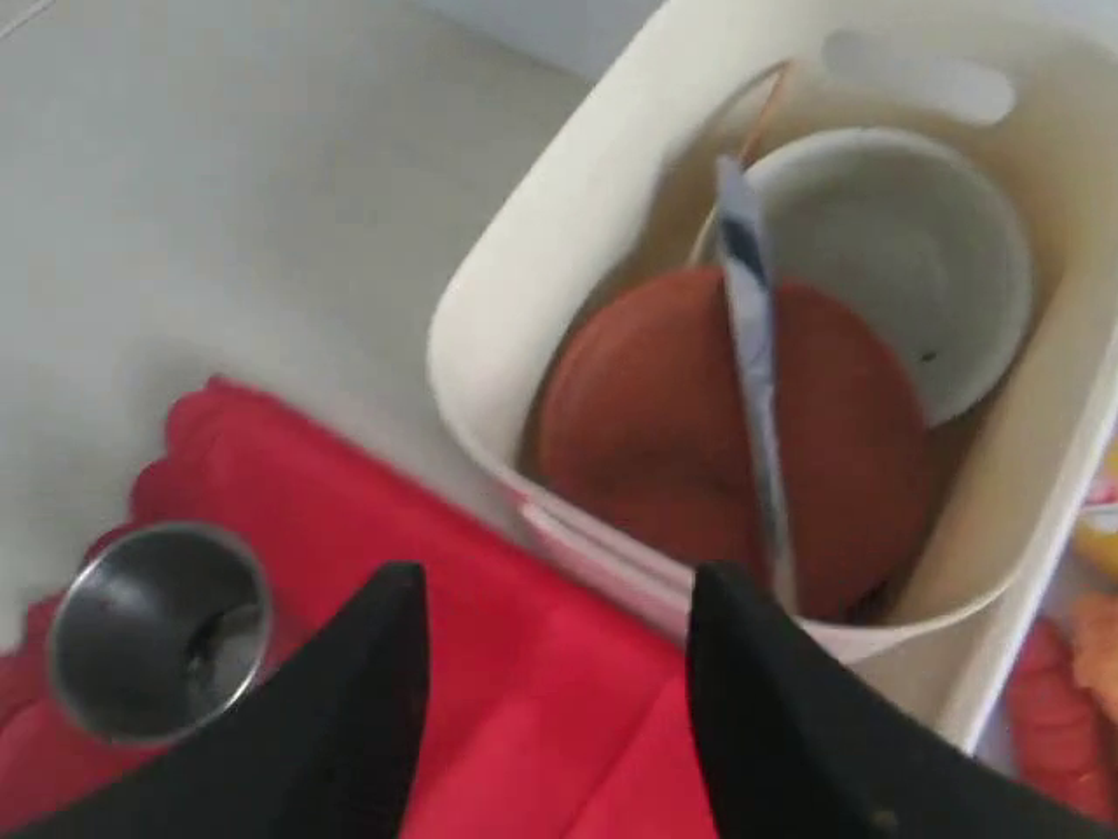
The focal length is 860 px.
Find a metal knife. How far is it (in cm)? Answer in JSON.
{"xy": [757, 367], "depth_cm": 33.2}
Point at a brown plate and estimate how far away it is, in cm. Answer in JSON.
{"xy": [697, 437], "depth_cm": 34.9}
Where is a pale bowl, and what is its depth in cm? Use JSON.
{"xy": [910, 261], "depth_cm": 37.1}
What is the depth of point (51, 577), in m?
0.39
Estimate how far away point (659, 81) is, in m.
0.34
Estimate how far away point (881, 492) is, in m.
0.32
